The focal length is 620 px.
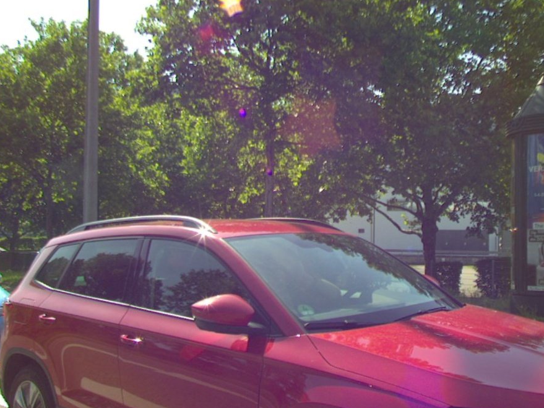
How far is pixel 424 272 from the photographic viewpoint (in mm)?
3661

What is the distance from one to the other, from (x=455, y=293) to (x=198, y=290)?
68.4 inches

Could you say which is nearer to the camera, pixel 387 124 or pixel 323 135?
pixel 323 135

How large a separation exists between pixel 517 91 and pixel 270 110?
7.95 metres

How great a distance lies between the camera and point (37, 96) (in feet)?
99.0

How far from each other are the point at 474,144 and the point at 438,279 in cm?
1682

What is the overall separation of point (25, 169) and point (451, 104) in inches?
817

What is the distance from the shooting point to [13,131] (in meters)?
25.8

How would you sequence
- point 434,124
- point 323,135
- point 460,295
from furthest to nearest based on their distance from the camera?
1. point 434,124
2. point 323,135
3. point 460,295

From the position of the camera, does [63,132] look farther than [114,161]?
Yes

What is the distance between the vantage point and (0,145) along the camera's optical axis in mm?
25599

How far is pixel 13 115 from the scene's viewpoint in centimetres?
2556

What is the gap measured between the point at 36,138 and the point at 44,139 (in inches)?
39.6

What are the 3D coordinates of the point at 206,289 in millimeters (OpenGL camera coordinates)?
(-457, -584, -4330)

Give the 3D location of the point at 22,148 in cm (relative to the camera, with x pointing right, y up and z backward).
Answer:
(-1009, 218, -2553)

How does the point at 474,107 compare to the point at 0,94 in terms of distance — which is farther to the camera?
the point at 0,94

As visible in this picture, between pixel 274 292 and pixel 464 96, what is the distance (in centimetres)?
1875

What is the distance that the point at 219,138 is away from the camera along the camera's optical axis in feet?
71.9

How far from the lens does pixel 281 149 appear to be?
19370mm

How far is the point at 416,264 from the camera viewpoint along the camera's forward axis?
3815 millimetres

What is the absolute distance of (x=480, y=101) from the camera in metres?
22.7

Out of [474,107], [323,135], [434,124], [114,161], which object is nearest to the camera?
[323,135]

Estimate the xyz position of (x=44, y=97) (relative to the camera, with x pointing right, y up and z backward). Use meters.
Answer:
(-10.48, 4.77, -29.25)
